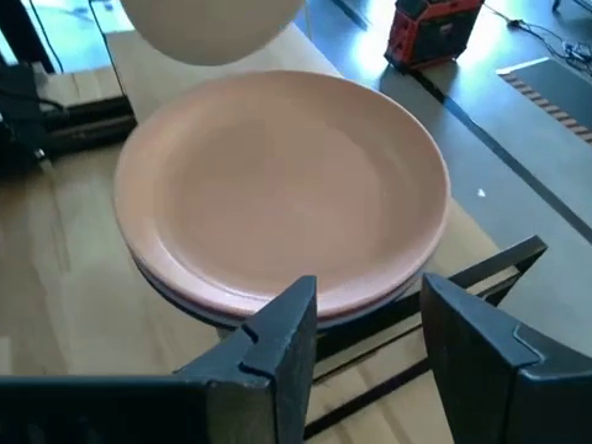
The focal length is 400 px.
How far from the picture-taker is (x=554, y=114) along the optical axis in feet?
7.09

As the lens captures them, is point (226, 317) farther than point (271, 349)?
Yes

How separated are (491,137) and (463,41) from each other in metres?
0.79

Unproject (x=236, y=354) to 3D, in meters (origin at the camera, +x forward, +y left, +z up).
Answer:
(0.065, 0.009, -0.021)

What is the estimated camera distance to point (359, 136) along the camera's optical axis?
0.29 m

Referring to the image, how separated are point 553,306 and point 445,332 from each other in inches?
64.08

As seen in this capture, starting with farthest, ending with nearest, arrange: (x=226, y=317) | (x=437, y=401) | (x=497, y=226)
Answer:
1. (x=497, y=226)
2. (x=437, y=401)
3. (x=226, y=317)

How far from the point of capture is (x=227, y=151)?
0.28 metres

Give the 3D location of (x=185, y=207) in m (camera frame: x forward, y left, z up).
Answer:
(0.249, 0.066, 0.009)

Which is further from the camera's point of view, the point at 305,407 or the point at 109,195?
the point at 109,195

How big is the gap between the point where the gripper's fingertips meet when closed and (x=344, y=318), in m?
0.10

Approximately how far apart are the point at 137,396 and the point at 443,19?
2.56m

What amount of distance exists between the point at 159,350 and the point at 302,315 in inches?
13.17

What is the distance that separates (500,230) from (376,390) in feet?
4.88

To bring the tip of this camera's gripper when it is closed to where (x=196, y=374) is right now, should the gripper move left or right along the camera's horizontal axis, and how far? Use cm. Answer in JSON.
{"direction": "left", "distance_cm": 3.5}

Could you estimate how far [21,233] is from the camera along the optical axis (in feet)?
1.47

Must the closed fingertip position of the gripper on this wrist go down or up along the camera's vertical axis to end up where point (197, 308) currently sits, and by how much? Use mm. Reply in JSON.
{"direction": "down", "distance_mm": 23}

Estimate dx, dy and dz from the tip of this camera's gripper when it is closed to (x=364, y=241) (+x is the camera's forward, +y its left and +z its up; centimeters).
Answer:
(13.7, -2.2, 0.7)

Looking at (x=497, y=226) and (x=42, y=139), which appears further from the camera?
(x=497, y=226)

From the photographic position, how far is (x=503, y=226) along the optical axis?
5.319 feet

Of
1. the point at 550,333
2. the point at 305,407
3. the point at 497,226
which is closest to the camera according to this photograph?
the point at 305,407

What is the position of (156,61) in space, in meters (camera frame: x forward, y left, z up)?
(0.403, 0.136, 0.158)

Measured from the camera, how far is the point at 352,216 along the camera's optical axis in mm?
257

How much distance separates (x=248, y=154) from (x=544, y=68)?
2.91 m

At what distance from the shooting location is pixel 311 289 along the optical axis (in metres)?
0.09

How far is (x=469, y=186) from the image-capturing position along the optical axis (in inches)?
69.31

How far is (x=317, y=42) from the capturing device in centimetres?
252.1
